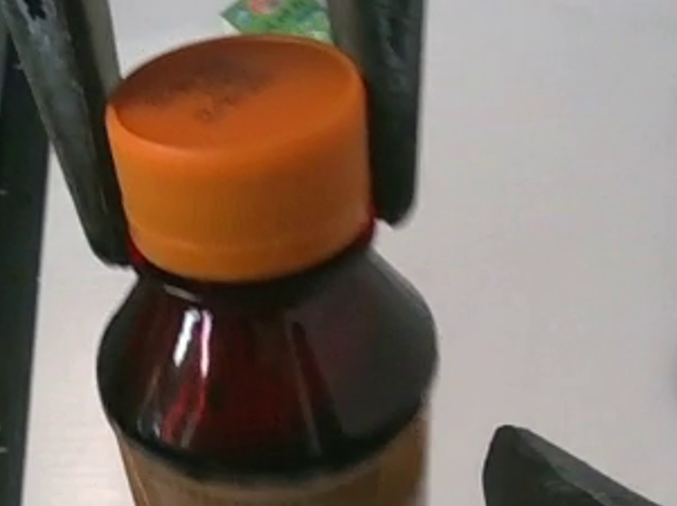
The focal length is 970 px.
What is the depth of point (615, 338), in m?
0.34
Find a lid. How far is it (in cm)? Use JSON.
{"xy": [237, 115], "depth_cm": 10.0}
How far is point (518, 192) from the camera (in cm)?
36.9
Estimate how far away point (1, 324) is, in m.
0.42
